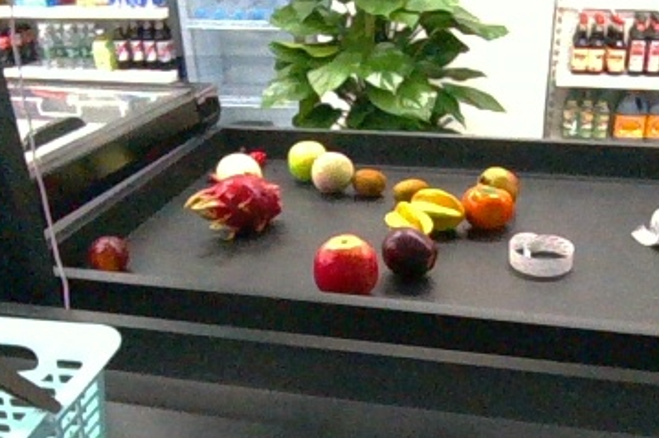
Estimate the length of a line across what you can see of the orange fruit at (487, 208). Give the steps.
Real size: about 8.3 cm
Endpoints: (465, 208), (513, 208)
Apparent size = 513 - 465 = 48 px
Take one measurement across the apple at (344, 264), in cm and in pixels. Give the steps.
Real size: about 9.2 cm
Endpoints: (314, 264), (377, 264)
Apparent size = 377 - 314 = 63 px
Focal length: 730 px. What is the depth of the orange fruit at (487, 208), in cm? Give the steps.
Distance from the camera = focal length * real size / apparent size = 730 * 8.3 / 48 = 126.2 cm
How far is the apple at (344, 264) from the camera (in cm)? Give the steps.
Distance from the camera = focal length * real size / apparent size = 730 * 9.2 / 63 = 106.6 cm
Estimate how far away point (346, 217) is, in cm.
135.2
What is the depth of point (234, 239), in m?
1.27
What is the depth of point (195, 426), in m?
0.81
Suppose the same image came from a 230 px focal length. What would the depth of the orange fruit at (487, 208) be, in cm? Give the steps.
Distance from the camera = focal length * real size / apparent size = 230 * 8.3 / 48 = 39.8 cm
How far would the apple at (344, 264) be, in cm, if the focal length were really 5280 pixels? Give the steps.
Distance from the camera = focal length * real size / apparent size = 5280 * 9.2 / 63 = 771.0 cm
